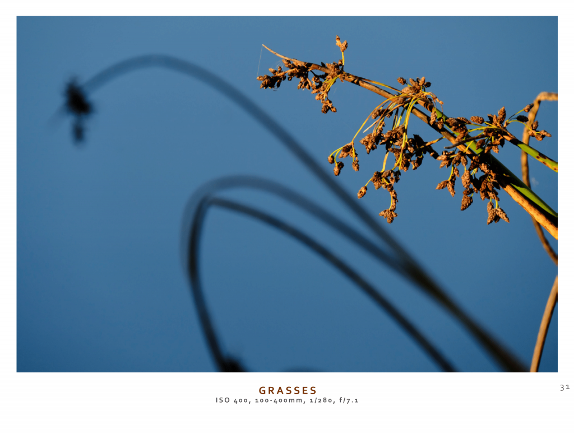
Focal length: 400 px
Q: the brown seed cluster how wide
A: 2.7 in
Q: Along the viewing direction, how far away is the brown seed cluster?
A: 7.7 in
